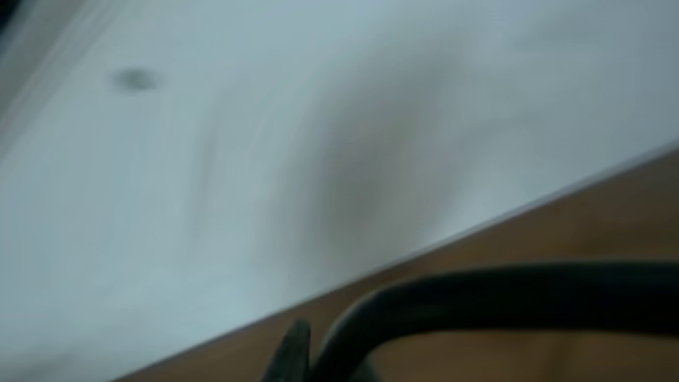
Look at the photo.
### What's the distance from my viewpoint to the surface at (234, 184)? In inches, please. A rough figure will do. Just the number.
14

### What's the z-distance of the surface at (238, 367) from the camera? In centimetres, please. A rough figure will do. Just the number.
59

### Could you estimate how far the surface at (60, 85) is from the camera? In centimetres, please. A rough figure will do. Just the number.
26

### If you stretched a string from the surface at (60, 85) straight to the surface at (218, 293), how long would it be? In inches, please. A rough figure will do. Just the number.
13

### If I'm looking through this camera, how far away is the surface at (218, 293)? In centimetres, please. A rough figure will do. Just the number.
52

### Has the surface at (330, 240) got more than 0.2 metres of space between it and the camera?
yes

